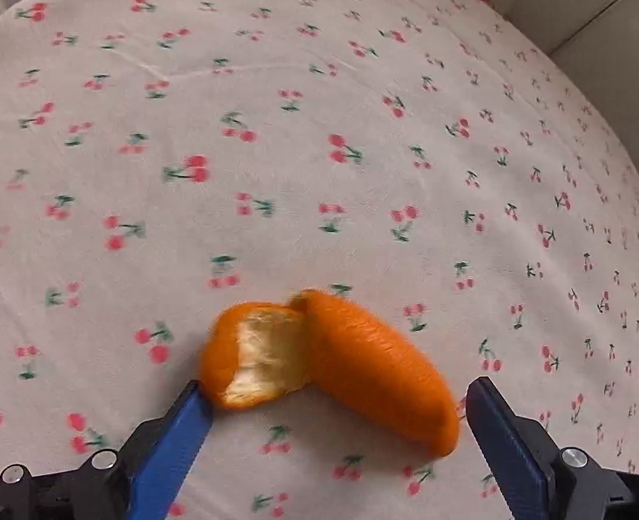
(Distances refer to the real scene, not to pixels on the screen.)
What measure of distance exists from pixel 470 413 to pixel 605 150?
0.295 metres

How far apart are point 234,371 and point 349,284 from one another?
0.057 metres

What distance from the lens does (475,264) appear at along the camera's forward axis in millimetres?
159

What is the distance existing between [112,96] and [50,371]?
11.7cm

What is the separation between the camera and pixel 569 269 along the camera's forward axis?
7.14 inches

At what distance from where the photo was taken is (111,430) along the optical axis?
99mm

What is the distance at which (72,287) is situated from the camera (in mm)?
109

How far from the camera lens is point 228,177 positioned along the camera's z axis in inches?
5.38

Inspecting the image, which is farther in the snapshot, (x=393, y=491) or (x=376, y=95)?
(x=376, y=95)

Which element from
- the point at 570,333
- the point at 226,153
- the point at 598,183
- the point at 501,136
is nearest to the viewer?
the point at 226,153

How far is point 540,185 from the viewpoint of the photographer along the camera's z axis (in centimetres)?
19.1

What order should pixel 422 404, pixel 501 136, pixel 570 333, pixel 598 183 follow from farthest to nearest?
pixel 598 183, pixel 501 136, pixel 570 333, pixel 422 404

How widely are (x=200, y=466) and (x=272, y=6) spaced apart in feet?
0.753

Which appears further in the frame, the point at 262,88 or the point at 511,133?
the point at 511,133

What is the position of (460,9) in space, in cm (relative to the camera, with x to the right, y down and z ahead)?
(11.3, -21.4, 23.5)

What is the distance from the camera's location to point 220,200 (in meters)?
0.133

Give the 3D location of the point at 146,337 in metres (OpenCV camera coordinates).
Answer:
(-0.059, 0.025, 0.112)

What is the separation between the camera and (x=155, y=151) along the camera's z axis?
13.1cm

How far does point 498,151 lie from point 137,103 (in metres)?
0.190

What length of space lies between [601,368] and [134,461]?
24.5 centimetres

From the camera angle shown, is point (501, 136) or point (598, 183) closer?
point (501, 136)

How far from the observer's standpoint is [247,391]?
108 millimetres

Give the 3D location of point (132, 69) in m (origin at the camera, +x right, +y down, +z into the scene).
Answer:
(-0.089, -0.091, 0.138)
